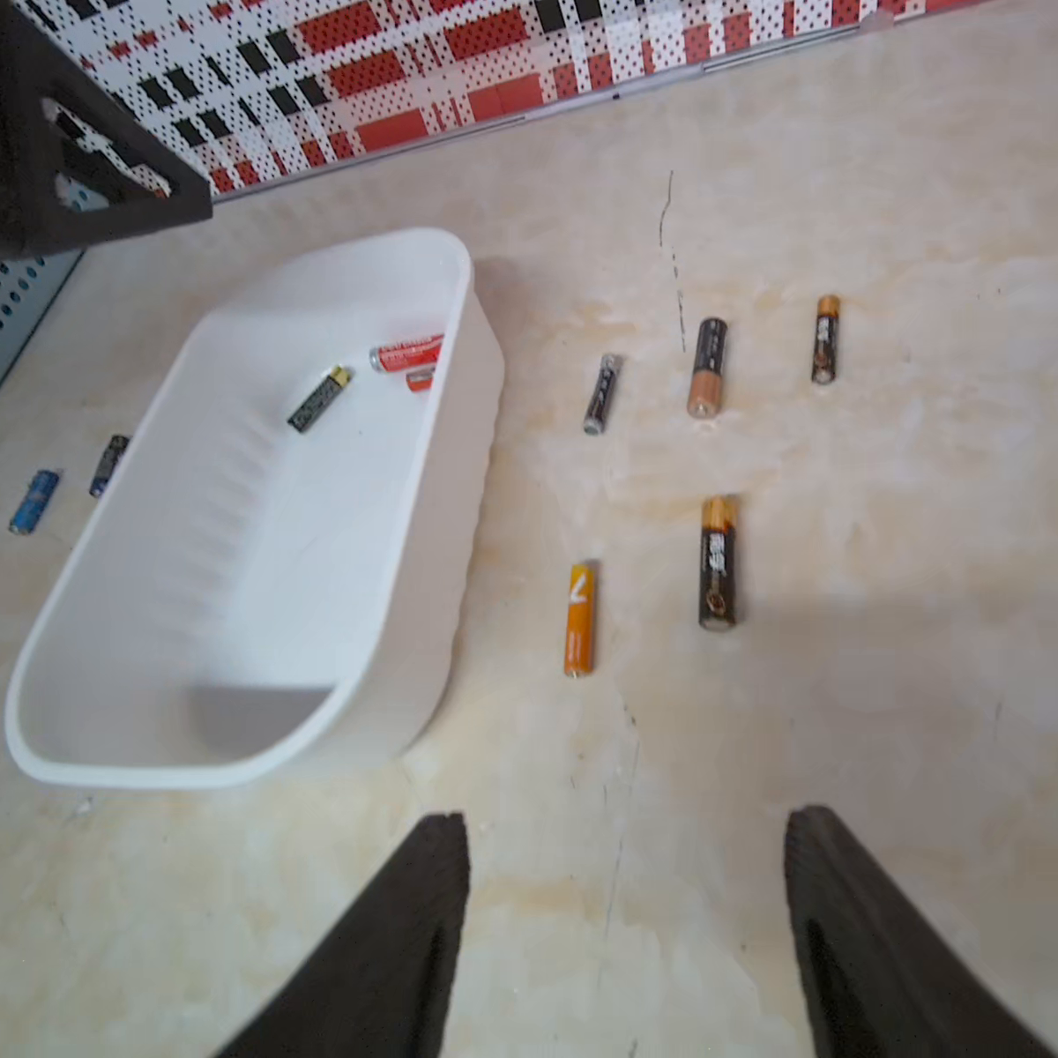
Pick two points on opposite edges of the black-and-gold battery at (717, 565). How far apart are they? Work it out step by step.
True size: about 5.3 cm
Edges: (717, 630), (718, 496)
Size in the image = sqrt((718 - 717)^2 + (630 - 496)^2) = 134 px
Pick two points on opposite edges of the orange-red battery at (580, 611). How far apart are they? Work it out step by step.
True size: about 4.4 cm
Edges: (578, 676), (582, 564)
Size in the image = sqrt((582 - 578)^2 + (676 - 564)^2) = 112 px
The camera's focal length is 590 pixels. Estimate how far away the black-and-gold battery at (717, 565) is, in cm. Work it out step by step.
Distance from the camera = focal length * true size / size in the image = 590 * 5.3 / 134 = 23.3 cm
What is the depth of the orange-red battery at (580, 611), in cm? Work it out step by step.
Distance from the camera = focal length * true size / size in the image = 590 * 4.4 / 112 = 23.2 cm
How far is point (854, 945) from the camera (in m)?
0.07
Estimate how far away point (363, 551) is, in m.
0.30
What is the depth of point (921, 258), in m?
0.30
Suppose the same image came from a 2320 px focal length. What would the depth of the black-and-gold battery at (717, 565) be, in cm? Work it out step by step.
Distance from the camera = focal length * true size / size in the image = 2320 * 5.3 / 134 = 91.8 cm
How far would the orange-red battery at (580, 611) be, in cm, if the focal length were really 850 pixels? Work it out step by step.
Distance from the camera = focal length * true size / size in the image = 850 * 4.4 / 112 = 33.4 cm
